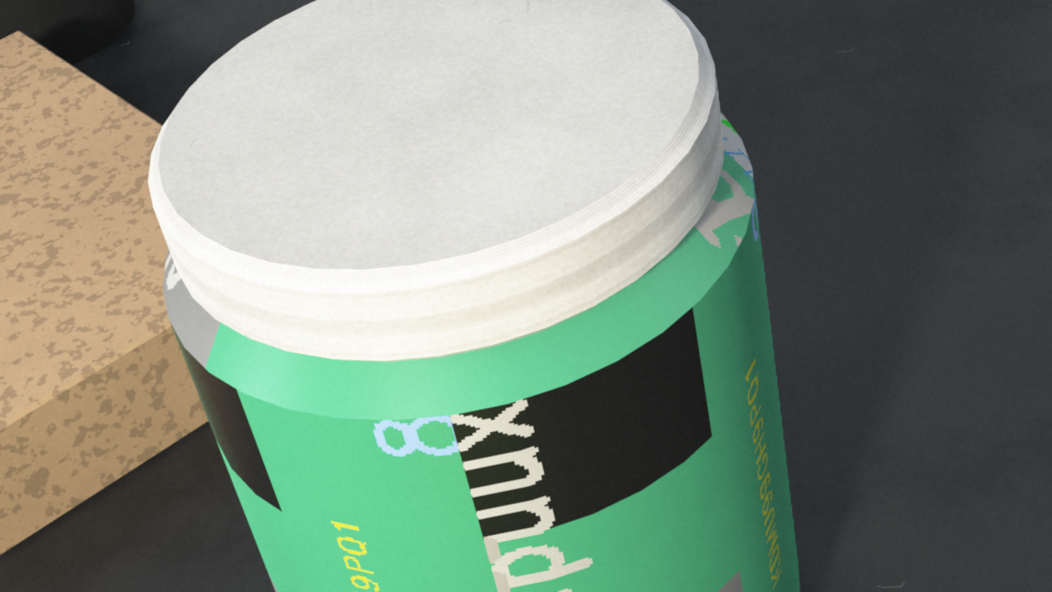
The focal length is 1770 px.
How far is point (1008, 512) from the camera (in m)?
0.310
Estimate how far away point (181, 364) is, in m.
0.356
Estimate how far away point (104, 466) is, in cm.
35.4
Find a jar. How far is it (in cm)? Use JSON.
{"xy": [479, 300], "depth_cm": 21.5}
